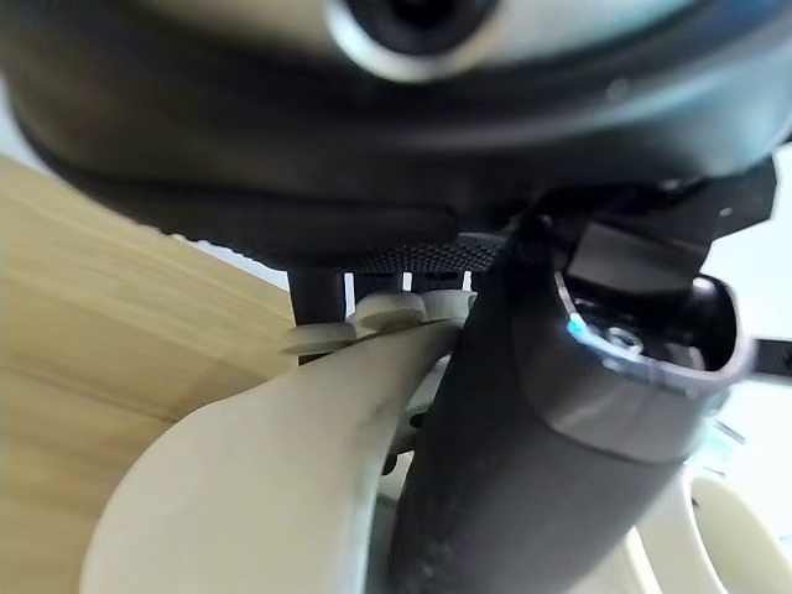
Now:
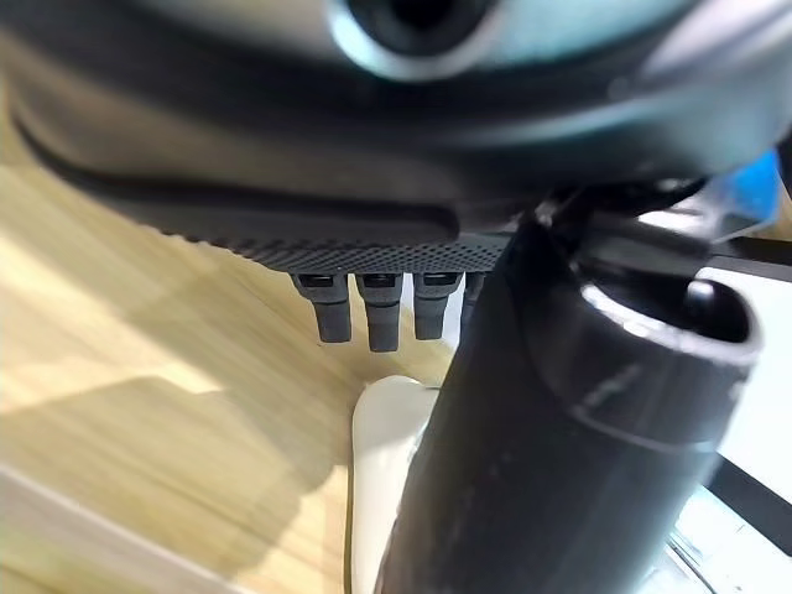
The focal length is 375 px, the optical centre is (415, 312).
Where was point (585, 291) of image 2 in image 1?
moved
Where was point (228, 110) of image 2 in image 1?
on the gripper
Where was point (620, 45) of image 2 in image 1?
on the gripper
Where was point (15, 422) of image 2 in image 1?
out of view
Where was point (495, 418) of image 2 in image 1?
on the gripper
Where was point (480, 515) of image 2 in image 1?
on the gripper
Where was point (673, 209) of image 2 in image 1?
moved
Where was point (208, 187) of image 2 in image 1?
on the gripper
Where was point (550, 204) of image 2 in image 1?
on the gripper
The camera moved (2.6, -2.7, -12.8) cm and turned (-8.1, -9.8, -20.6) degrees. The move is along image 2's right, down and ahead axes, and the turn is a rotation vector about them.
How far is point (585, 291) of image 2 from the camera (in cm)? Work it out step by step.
In image 1: it moved, so can't triangulate
Depth by eye ≈ 5.1 cm
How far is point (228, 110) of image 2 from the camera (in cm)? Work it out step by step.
In image 1: it moves with the camera, so can't triangulate
Depth by eye ≈ 4.5 cm
